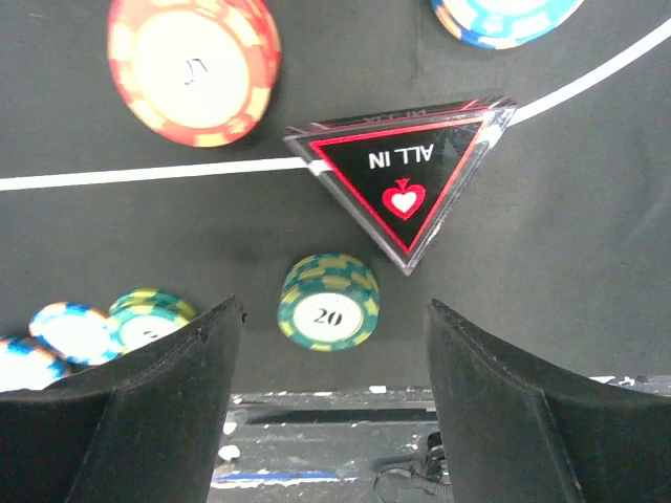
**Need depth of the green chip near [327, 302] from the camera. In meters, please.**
That's 0.160 m.

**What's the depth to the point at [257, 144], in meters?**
I'd say 0.138 m.

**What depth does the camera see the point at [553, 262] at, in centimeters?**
16.7 cm from the camera.

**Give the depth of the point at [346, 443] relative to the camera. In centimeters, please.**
About 26.4 cm.

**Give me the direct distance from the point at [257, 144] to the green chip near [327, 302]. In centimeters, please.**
Estimated: 6.4 cm.

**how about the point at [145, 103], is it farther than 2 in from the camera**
yes

